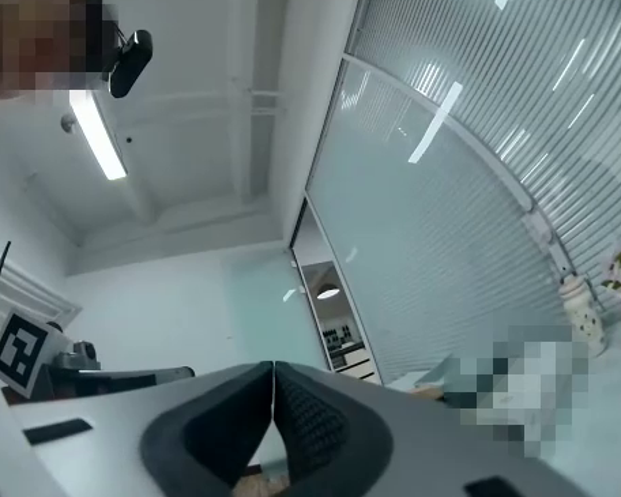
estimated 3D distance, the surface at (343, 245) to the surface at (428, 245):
0.68 m
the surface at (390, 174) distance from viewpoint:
0.96 m
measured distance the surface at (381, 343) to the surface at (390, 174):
0.94 m
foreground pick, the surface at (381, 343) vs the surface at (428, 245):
the surface at (428, 245)
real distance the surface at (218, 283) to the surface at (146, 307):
0.93 m
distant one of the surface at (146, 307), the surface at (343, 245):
the surface at (146, 307)
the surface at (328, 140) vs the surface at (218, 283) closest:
the surface at (328, 140)
